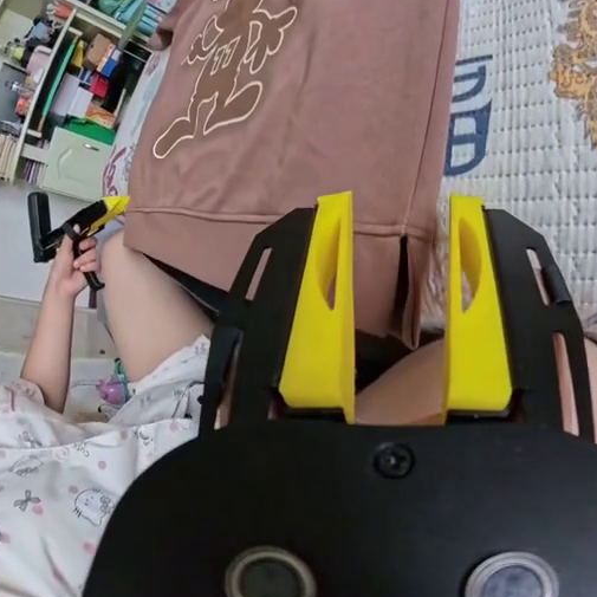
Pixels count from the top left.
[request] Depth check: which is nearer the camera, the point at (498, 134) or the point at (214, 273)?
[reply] The point at (498, 134).
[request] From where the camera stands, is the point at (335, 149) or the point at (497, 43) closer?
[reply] The point at (497, 43).
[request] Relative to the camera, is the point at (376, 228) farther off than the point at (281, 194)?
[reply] No.
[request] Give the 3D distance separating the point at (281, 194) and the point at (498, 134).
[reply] 228 millimetres.
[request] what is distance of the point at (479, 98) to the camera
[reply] 210 millimetres.
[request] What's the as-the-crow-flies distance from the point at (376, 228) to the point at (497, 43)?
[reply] 202 millimetres.
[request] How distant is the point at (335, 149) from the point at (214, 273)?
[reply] 232 millimetres.
